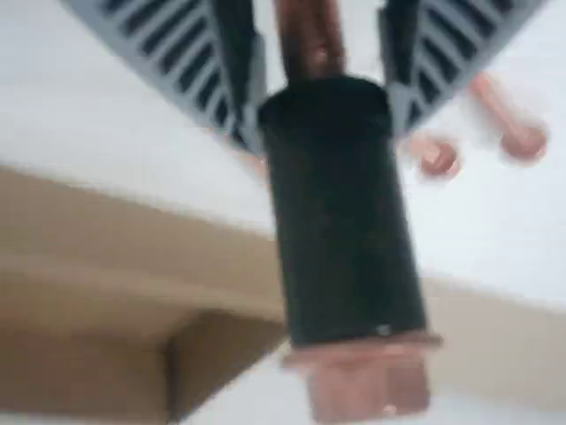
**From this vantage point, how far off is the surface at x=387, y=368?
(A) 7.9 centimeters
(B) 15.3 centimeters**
(A) 7.9 centimeters

